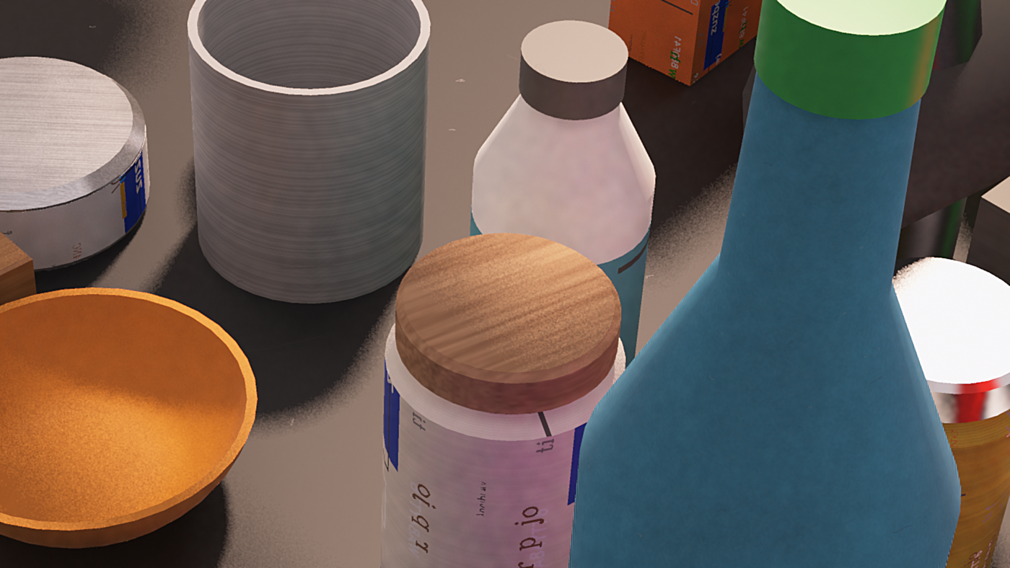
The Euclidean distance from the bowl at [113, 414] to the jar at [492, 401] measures 176 millimetres.
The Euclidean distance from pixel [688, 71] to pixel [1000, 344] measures 269 millimetres.
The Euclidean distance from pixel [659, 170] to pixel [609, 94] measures 198 millimetres.
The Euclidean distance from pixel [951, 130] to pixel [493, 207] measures 132 millimetres.
